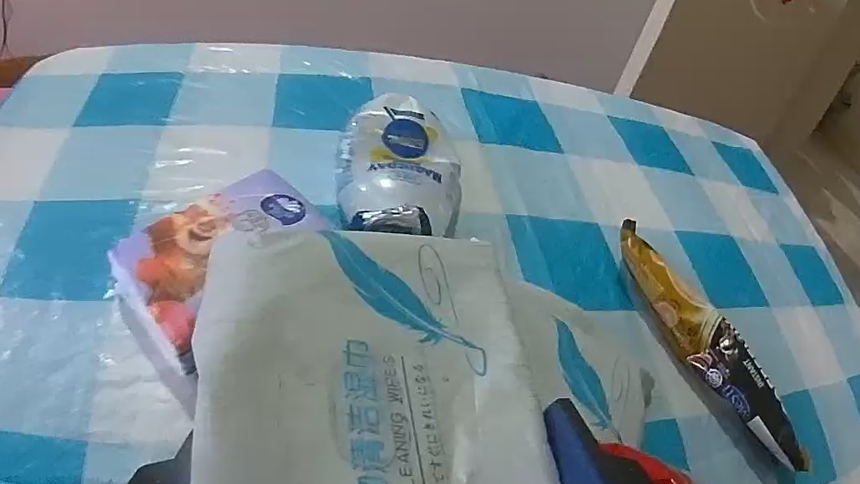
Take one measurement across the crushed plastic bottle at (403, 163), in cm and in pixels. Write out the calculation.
Real size: about 5.7 cm
Edge pixels: (337, 159), (460, 168)
Size in pixels = sqrt((460 - 337)^2 + (168 - 159)^2) = 123 px
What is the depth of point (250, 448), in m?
0.084
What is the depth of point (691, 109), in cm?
104.6
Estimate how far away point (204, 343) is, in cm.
9.7
